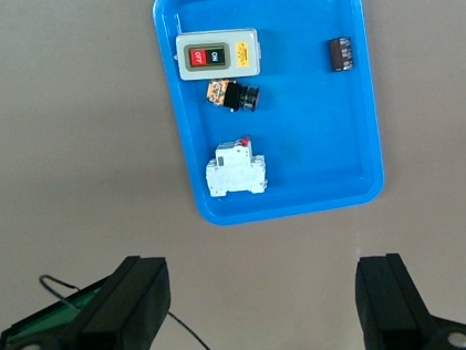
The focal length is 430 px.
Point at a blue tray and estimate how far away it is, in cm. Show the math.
Position in the image: (312, 125)
Opposite edges: (173, 109), (371, 76)
Span in the image = sqrt((371 - 173)^2 + (109 - 76)^2) = 201 px
Real span ≈ 26.3 cm
Distance from the camera = focal length * real span / span in the image = 430 * 26.3 / 201 = 56.3 cm
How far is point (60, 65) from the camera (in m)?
0.580
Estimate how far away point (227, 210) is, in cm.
60.4
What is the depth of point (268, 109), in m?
0.596
